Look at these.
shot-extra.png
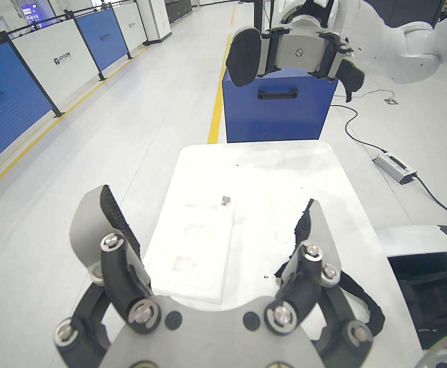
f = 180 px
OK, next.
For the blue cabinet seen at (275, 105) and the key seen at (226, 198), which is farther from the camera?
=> The blue cabinet
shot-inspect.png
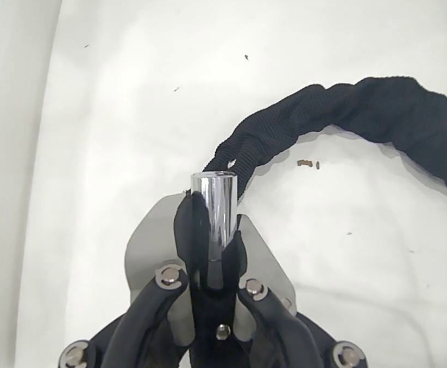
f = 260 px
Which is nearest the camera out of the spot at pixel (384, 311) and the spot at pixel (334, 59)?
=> The spot at pixel (384, 311)
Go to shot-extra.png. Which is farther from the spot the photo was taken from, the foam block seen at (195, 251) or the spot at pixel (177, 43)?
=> The spot at pixel (177, 43)
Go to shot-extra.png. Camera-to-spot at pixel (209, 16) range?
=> About 238.5 in
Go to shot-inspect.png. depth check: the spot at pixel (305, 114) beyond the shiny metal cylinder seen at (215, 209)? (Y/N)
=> Y
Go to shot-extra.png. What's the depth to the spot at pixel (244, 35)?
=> About 7.9 in
